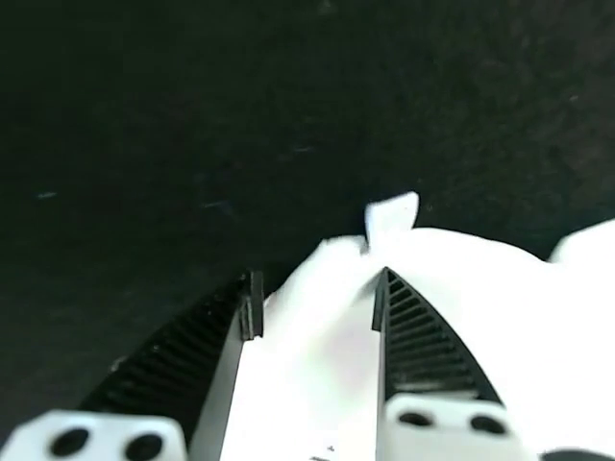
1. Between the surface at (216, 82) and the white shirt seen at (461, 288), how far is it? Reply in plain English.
That's roughly 10cm.
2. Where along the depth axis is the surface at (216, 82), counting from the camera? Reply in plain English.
I'd say 11cm.
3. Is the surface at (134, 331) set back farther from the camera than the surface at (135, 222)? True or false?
True
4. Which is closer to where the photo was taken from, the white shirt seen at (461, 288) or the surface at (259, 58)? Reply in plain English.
The surface at (259, 58) is nearer.
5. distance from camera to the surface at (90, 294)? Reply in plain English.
About 15cm from the camera.
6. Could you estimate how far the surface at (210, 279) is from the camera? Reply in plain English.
It's about 14cm away.
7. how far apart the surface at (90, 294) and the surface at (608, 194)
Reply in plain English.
It's about 17cm.
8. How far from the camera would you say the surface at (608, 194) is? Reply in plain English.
Maybe 13cm.
